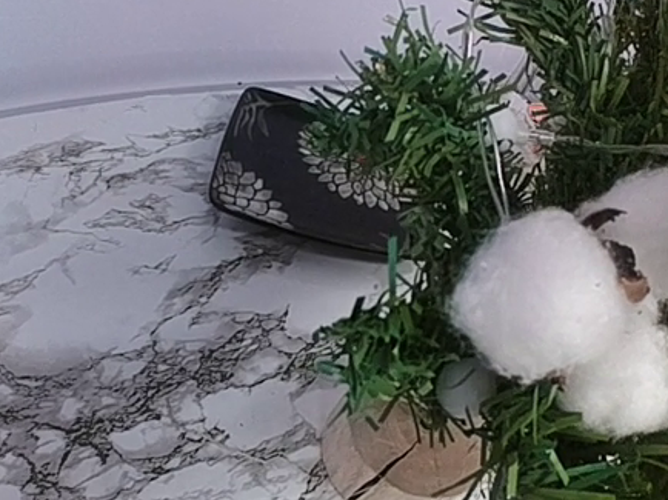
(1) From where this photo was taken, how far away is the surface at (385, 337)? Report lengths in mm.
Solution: 93 mm.
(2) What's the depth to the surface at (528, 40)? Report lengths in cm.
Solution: 14 cm.
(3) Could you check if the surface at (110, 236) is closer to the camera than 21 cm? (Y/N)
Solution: N.
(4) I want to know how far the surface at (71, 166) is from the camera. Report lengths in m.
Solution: 0.39 m.
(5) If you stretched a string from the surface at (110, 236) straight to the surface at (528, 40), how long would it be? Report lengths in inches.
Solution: 12 in.
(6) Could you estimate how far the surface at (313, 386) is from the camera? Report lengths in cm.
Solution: 33 cm.
